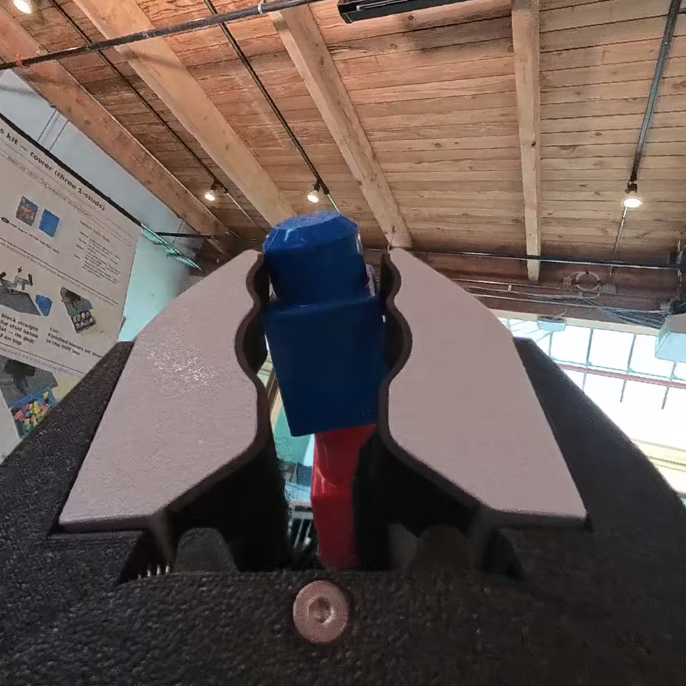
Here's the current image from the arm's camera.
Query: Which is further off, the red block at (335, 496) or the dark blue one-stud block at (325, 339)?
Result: red block
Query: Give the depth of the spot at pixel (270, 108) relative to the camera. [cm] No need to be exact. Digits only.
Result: 347
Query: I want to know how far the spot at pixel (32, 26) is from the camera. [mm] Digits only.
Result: 3234
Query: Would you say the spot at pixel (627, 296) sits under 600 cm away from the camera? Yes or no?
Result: yes
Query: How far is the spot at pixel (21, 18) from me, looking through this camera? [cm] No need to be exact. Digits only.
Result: 319
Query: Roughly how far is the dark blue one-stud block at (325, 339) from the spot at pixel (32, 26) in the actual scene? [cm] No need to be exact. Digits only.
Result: 466
